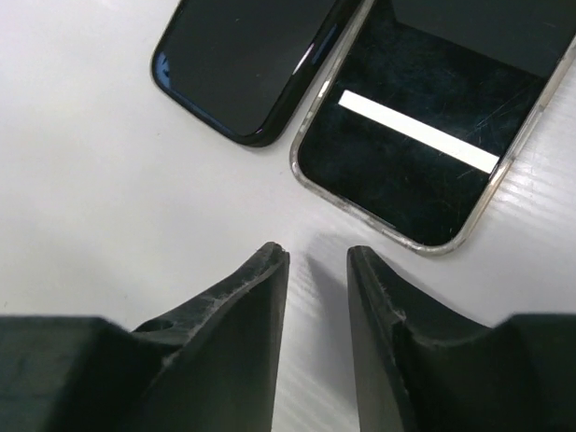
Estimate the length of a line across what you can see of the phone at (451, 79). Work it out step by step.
True size ≈ 7.6 cm
Edge pixels: (357, 23), (531, 128)
Size in pixels = √((531 − 357)² + (128 − 23)²) = 203 px
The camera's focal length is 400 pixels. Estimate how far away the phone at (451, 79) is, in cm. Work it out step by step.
Depth = focal length × true size / size in pixels = 400 × 7.6 / 203 = 15.0 cm
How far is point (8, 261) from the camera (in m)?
0.23
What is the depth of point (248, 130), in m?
0.17
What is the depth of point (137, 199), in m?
0.20
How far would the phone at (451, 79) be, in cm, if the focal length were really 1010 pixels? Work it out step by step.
Depth = focal length × true size / size in pixels = 1010 × 7.6 / 203 = 37.8 cm
